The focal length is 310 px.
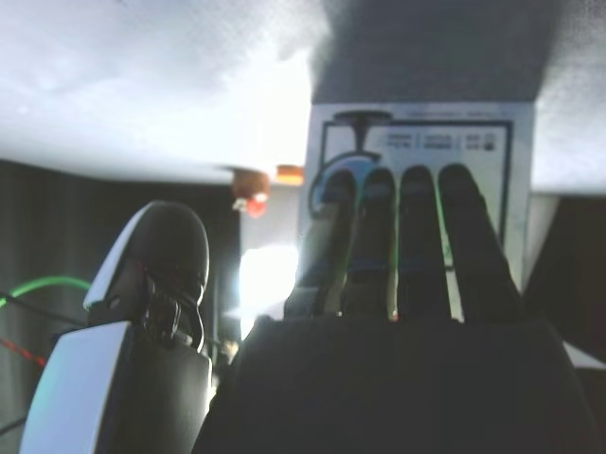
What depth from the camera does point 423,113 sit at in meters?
0.22

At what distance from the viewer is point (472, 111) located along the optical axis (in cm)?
21.3

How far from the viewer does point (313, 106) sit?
9.24 inches

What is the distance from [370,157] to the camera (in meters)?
0.22

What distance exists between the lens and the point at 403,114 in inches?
8.71

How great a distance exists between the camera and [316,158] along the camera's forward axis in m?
0.23
